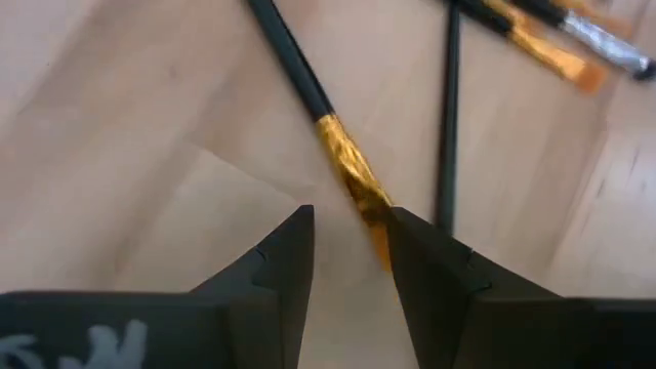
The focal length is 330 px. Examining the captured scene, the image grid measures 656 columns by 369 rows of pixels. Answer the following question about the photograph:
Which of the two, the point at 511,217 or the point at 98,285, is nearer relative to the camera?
the point at 98,285

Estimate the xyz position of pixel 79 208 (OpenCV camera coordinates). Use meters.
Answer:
(-0.076, 0.007, 0.101)

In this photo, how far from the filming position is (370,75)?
122 millimetres

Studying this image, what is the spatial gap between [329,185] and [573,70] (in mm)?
115

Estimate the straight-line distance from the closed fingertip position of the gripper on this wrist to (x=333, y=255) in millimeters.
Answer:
10

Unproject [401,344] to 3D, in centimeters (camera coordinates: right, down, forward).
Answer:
(2.6, 5.5, 11.4)

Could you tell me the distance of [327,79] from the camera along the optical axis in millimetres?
119

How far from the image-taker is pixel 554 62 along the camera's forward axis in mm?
135

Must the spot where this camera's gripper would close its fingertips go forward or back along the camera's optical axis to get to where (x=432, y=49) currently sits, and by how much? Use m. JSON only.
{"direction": "forward", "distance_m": 0.018}

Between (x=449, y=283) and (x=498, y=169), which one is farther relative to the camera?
(x=498, y=169)

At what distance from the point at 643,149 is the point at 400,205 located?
11.4 cm

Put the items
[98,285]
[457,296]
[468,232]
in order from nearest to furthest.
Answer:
[457,296] < [98,285] < [468,232]

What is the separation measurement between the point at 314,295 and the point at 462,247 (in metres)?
0.054

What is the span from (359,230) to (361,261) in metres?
0.011

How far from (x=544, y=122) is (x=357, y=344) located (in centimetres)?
11.4

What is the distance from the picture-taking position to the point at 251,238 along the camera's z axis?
0.358 ft

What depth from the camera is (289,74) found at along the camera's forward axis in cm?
11.4

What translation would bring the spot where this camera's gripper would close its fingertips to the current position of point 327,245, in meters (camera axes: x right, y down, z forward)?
(-0.010, 0.002, 0.004)

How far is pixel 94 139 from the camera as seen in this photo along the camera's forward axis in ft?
0.341

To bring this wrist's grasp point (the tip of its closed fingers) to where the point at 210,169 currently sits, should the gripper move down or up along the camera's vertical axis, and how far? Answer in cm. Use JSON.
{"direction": "up", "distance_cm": 2.4}

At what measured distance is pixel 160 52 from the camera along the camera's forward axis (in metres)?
0.110

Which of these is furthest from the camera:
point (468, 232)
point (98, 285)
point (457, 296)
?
point (468, 232)

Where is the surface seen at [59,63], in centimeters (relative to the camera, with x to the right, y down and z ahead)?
(-8.4, -3.9, 10.4)

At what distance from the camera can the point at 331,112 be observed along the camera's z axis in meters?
0.116

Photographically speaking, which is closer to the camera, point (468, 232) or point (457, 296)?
point (457, 296)

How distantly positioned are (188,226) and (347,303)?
2.31 inches

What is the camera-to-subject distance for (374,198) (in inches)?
4.51
